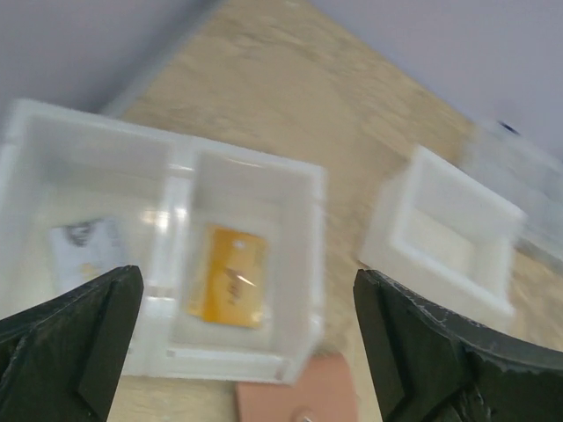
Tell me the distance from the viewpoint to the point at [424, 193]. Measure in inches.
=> 16.9 in, roughly.
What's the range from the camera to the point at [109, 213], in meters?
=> It's about 0.331 m away.
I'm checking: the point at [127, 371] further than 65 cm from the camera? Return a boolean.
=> false
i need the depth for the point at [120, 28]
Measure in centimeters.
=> Approximately 34.2 cm.
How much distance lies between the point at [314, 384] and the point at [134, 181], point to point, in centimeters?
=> 24.2 cm or so.
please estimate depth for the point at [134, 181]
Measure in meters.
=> I'd say 0.344 m.
